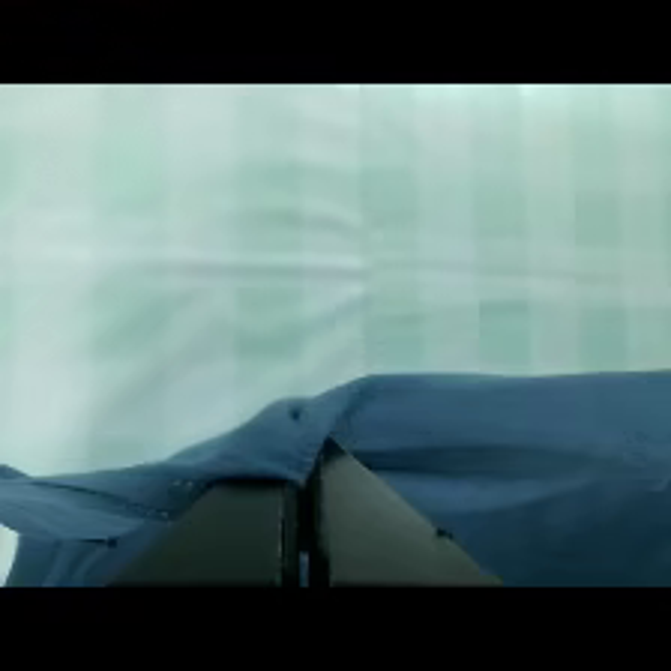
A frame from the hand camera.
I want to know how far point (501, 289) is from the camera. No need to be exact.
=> 0.47 m
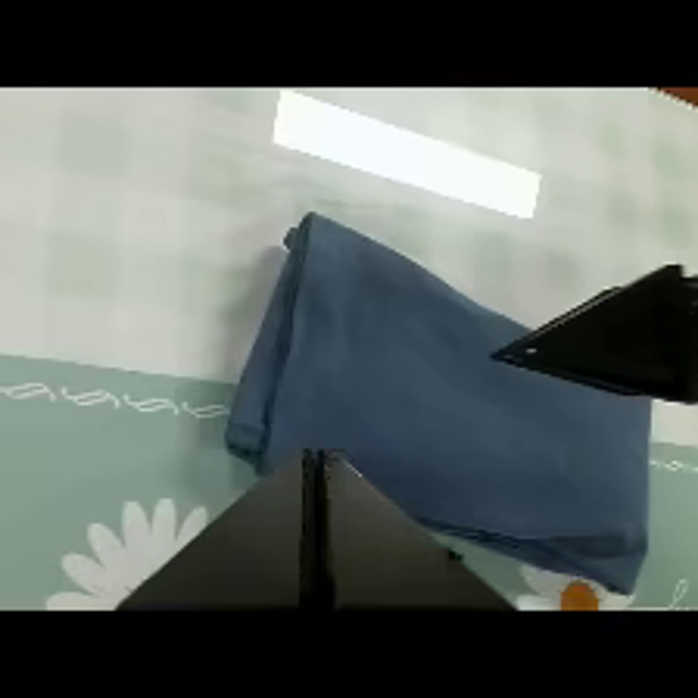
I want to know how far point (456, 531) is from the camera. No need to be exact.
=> 0.50 m
